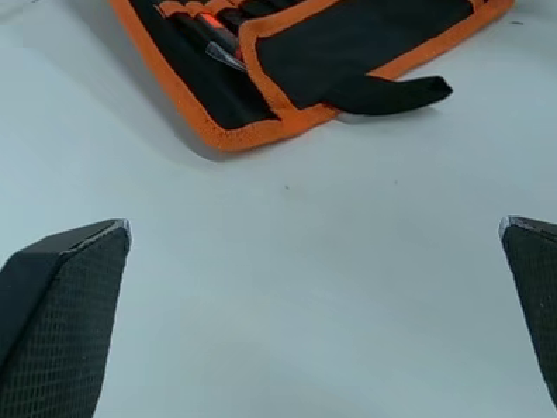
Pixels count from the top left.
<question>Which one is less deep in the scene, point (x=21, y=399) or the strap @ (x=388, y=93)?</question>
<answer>I'd say point (x=21, y=399).</answer>
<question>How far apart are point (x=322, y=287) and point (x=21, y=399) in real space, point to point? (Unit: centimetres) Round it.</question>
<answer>Just about 13 centimetres.</answer>
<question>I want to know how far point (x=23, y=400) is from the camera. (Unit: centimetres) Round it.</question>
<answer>The depth is 6 centimetres.</answer>
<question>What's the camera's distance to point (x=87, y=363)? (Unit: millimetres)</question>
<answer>Point (x=87, y=363) sits about 82 millimetres away.</answer>
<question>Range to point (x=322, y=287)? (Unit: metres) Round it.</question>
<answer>0.19 metres, roughly.</answer>
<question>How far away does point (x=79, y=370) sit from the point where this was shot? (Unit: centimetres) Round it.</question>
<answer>Around 8 centimetres.</answer>
